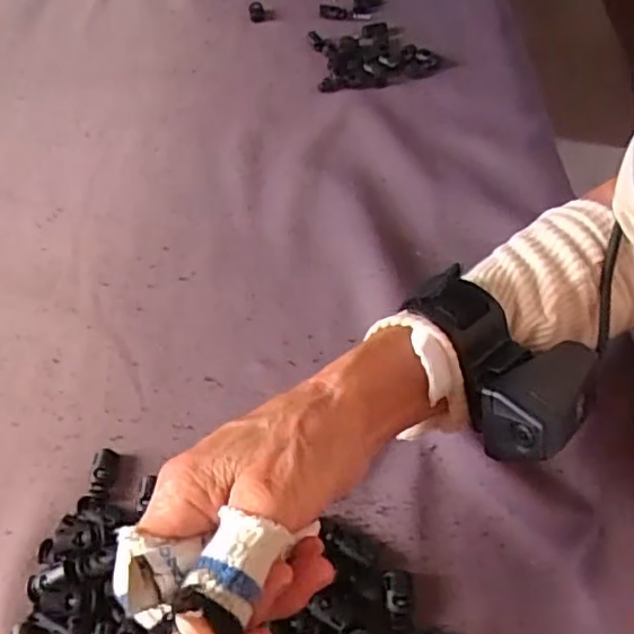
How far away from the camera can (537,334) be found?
0.329 meters

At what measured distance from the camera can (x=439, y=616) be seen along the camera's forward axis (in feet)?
1.149

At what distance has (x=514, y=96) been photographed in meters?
0.539

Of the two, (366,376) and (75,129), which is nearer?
(366,376)

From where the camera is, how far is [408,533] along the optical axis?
0.368 m

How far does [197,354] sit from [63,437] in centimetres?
9.6

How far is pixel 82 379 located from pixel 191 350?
0.236 feet

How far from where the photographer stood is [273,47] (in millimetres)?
584

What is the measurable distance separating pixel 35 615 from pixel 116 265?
0.223 meters

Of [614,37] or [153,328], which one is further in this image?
[614,37]

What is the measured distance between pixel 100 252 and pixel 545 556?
33.7cm

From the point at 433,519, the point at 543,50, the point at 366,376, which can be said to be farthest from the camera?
the point at 543,50

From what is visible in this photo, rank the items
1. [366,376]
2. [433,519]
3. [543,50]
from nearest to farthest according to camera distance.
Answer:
[366,376], [433,519], [543,50]

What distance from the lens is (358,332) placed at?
16.86 inches

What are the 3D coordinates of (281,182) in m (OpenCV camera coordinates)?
(-0.029, -0.107, 0.495)

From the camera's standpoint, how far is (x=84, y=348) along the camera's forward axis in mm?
419

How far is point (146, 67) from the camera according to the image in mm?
562

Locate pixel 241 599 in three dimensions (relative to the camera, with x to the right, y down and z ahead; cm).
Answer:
(-2.6, 9.4, 22.5)

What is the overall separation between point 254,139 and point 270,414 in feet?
1.038

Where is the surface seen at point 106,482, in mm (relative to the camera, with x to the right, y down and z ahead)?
(-122, 94, 371)

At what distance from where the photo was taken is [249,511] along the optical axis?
235 millimetres

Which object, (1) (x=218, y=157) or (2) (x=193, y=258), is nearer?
(2) (x=193, y=258)

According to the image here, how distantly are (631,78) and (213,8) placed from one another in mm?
1398
